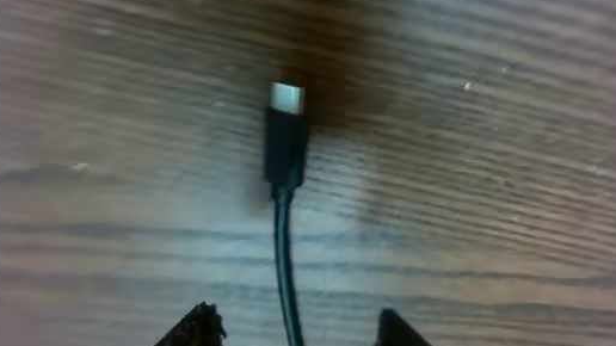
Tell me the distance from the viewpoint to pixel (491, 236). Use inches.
Somewhere near 4.6 in.

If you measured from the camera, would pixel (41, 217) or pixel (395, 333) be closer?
Looks like pixel (395, 333).

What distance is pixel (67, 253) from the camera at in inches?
5.1 in.

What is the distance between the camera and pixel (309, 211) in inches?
Its depth is about 4.6 in.

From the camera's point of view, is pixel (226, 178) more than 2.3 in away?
Yes

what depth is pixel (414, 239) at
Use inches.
4.7 in.

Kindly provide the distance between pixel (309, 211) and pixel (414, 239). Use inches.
Estimated: 1.3 in.

